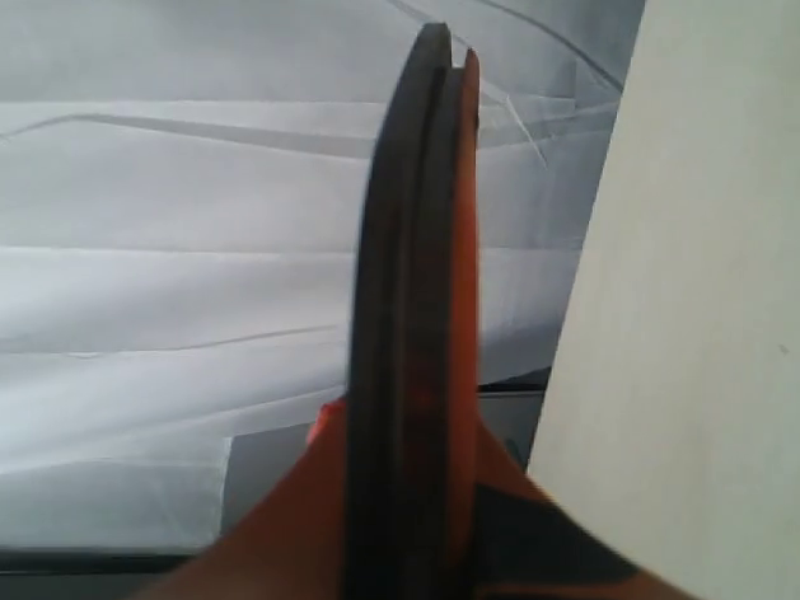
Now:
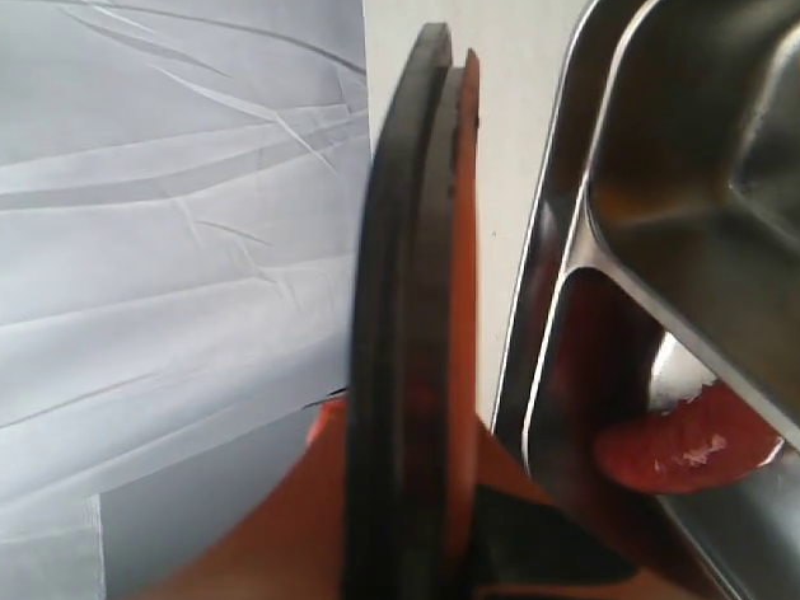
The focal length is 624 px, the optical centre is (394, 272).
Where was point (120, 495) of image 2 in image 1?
[253, 440]
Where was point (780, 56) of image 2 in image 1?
out of view
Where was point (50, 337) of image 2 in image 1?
[247, 272]
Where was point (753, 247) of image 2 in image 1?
out of view
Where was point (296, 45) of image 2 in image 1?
[546, 32]
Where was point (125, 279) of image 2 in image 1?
[327, 230]
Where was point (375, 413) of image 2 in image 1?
on the gripper
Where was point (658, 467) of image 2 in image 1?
out of view
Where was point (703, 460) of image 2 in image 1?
out of view
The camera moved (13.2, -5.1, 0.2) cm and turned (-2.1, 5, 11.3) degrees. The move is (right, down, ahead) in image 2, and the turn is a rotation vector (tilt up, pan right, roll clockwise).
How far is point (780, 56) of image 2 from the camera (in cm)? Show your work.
Same point in image 1: out of view, so can't triangulate
Depth ≈ 17.9 cm
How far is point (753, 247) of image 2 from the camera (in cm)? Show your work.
Same point in image 1: out of view, so can't triangulate
Depth ≈ 18.1 cm
